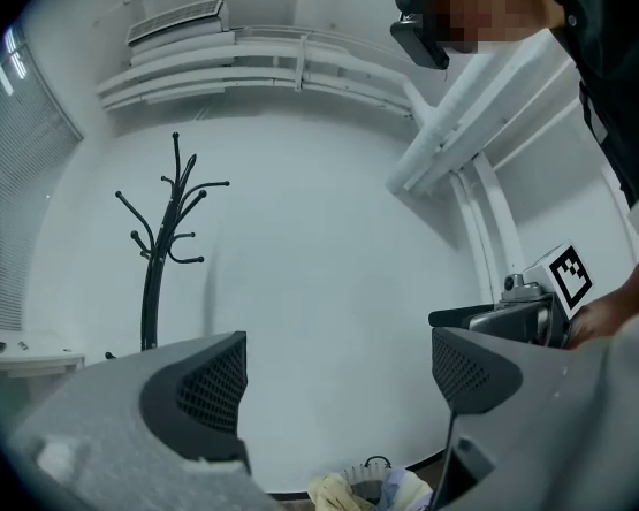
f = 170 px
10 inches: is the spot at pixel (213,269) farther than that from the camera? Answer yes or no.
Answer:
yes
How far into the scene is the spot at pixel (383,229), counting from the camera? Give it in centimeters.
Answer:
Somewhere near 101.8 centimeters.
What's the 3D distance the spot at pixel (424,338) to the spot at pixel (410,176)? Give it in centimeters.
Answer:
Close to 101.4 centimeters.
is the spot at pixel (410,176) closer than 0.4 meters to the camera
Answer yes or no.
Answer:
no
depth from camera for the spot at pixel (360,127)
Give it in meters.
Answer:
1.269 meters from the camera.
